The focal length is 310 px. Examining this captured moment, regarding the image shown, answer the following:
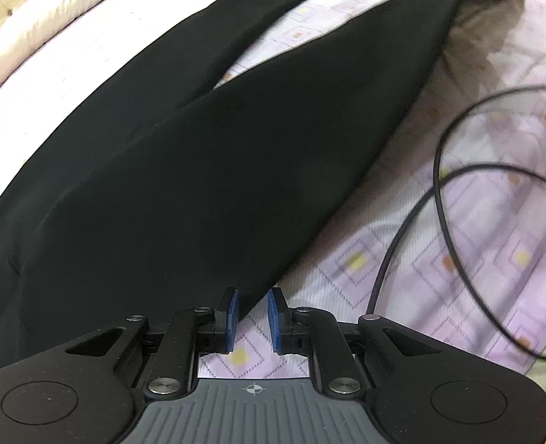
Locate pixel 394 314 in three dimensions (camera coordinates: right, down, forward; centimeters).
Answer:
(7.5, 5.6, 17.1)

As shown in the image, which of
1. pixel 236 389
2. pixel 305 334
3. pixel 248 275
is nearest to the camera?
pixel 236 389

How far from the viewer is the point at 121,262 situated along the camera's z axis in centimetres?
17.5

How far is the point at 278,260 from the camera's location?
16.8 centimetres

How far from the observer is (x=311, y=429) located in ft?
0.163

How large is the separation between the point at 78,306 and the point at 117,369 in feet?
0.465

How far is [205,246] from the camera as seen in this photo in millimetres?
173

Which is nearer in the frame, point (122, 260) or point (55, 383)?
point (55, 383)

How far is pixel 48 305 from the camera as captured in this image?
0.171 m

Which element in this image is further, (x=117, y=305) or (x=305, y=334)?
(x=117, y=305)

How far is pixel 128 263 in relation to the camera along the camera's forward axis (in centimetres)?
17.5

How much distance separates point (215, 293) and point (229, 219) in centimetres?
4.3

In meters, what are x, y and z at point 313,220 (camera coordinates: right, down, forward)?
(0.023, -0.001, 0.171)

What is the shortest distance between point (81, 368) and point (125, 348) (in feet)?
0.050

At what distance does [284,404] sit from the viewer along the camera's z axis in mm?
57

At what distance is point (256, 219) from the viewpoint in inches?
6.81

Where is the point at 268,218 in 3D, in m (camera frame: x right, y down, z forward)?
(-0.003, -0.002, 0.173)

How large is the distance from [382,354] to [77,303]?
0.191 metres

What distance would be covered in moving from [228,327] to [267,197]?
0.092 meters

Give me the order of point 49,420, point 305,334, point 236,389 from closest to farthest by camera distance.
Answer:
1. point 49,420
2. point 236,389
3. point 305,334

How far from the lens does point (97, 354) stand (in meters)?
0.074

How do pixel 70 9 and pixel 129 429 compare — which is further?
pixel 70 9

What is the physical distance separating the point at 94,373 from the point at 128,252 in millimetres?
129
